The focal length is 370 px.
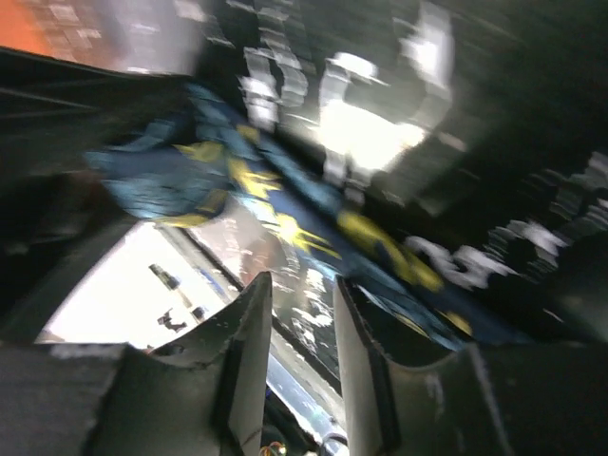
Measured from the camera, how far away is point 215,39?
0.124m

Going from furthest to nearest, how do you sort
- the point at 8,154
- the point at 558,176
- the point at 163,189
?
the point at 163,189 → the point at 8,154 → the point at 558,176

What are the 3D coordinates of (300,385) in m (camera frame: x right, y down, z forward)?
(-0.009, 0.189, 0.457)

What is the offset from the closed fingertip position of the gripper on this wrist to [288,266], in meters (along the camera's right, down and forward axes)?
(-0.010, 0.001, 0.068)

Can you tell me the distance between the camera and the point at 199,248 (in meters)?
0.398

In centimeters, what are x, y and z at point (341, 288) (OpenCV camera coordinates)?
(1.1, 1.9, 12.5)

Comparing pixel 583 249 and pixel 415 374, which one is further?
pixel 583 249

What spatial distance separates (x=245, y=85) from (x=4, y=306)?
4.60 inches

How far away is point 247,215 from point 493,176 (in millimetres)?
155

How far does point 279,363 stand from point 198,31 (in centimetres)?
41.2

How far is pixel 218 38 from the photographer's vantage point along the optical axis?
12.2 cm

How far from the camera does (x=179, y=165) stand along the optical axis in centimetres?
14.4

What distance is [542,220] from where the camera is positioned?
7.6 centimetres

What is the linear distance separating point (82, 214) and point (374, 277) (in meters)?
0.122

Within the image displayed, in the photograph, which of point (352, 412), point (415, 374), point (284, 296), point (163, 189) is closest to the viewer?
point (415, 374)

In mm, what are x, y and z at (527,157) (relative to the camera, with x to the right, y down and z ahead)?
(42, -14, 70)

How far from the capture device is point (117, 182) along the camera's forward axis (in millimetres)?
146

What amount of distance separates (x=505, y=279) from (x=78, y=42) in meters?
0.293

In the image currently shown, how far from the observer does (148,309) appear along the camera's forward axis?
2831 mm

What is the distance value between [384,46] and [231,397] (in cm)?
7.6

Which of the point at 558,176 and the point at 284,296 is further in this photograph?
the point at 284,296

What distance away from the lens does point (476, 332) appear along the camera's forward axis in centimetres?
11.1

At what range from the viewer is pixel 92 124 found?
0.130 m

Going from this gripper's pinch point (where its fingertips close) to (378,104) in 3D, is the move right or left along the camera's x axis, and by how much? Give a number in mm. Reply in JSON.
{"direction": "right", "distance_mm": 19}

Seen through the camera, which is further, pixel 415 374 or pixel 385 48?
pixel 385 48

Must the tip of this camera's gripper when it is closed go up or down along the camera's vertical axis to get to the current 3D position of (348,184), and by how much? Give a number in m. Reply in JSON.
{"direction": "up", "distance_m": 0.035}

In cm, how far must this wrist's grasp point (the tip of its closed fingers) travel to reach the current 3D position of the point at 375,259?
3.4
